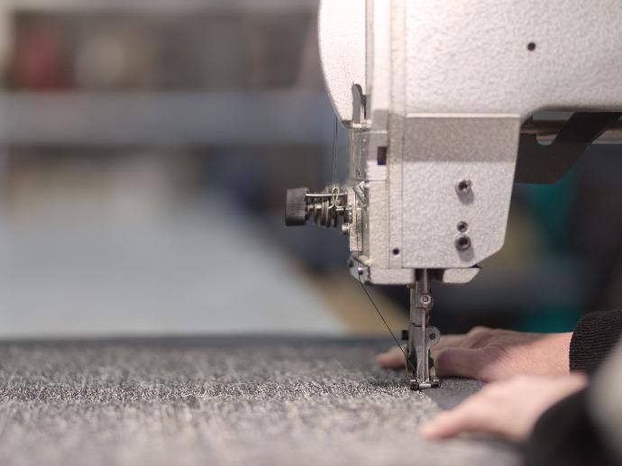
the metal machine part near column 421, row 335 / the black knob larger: the metal machine part
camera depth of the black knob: 79.9 cm
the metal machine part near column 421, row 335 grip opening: 1.9 cm
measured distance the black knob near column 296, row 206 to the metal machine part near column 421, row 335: 10.0 cm
